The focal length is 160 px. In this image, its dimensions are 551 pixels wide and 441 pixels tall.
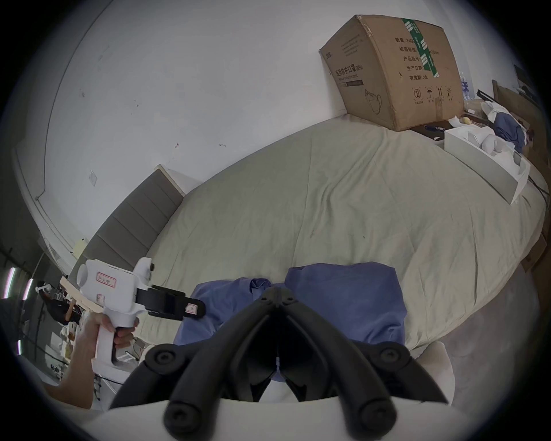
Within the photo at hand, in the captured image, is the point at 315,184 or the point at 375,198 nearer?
the point at 375,198

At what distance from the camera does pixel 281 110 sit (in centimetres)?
94.1

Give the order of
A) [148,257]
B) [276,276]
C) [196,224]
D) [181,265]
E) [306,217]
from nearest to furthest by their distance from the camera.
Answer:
[276,276], [306,217], [181,265], [196,224], [148,257]

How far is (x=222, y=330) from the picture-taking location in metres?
0.06

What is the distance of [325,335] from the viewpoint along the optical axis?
5.5 cm

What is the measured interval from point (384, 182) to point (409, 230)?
0.15 meters

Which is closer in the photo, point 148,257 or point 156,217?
point 148,257

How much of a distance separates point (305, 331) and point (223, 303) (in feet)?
0.85

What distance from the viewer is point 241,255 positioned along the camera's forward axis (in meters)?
0.39

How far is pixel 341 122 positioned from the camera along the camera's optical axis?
2.554 ft

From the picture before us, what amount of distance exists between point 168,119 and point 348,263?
1437mm

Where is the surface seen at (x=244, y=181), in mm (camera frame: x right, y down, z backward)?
(-148, -187, -750)

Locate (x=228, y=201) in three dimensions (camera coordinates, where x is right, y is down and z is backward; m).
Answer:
(-0.200, -0.082, -0.668)

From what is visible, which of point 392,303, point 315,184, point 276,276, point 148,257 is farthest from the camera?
point 148,257

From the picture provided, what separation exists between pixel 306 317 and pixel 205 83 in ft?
4.29

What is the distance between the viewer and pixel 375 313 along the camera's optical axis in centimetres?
15.8

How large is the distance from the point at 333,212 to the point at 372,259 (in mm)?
144

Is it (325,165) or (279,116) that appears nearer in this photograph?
(325,165)

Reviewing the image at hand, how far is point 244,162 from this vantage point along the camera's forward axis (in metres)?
1.02

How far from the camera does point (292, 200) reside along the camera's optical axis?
1.476ft

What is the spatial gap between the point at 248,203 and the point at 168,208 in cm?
94.2

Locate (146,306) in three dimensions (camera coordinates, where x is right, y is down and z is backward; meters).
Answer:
(-0.207, 0.136, -0.184)

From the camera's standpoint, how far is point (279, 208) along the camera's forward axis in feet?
1.48
